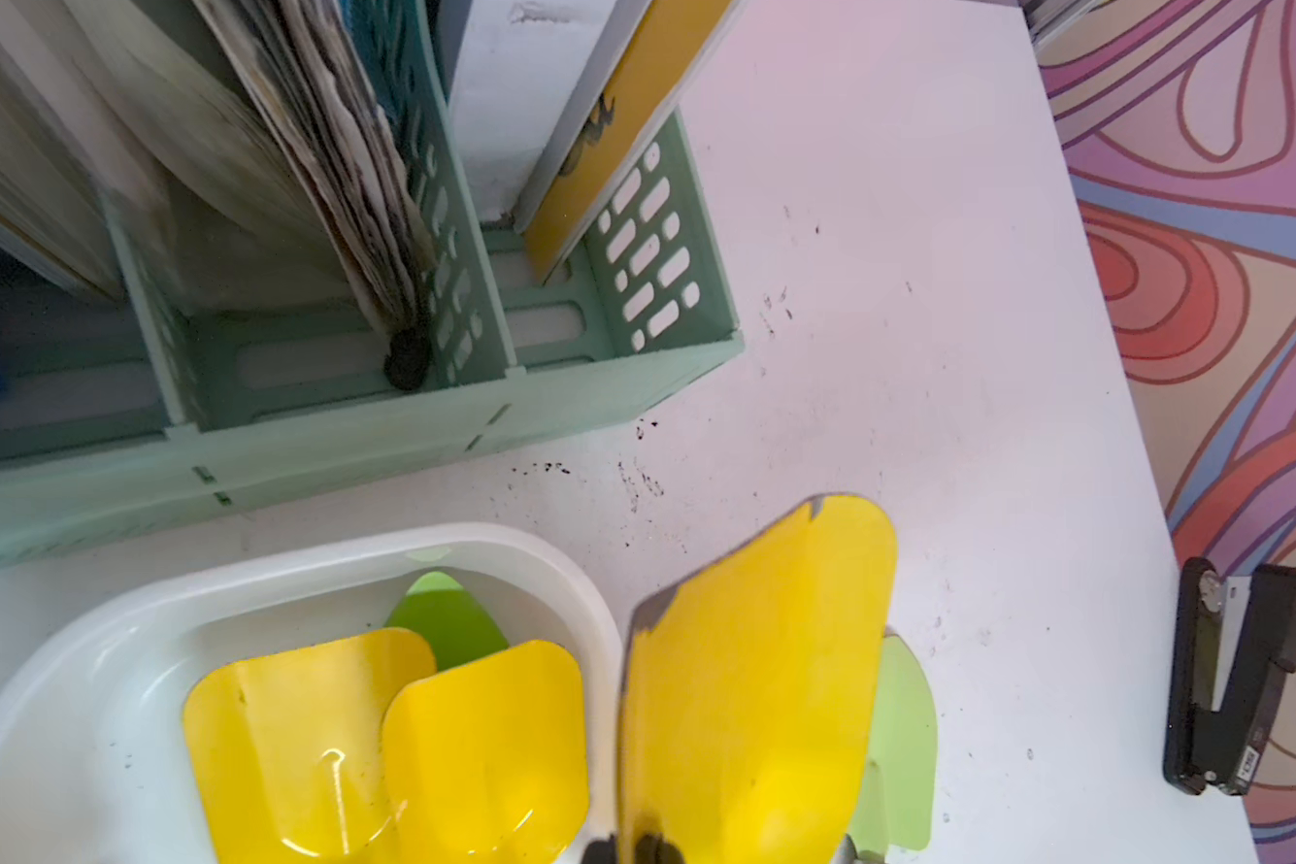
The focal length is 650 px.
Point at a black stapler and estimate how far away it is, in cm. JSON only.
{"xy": [1246, 620], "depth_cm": 44.1}
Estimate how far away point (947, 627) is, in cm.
37.2
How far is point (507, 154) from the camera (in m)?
0.228
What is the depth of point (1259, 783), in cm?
52.1
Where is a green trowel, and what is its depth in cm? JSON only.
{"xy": [889, 822], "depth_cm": 33.2}
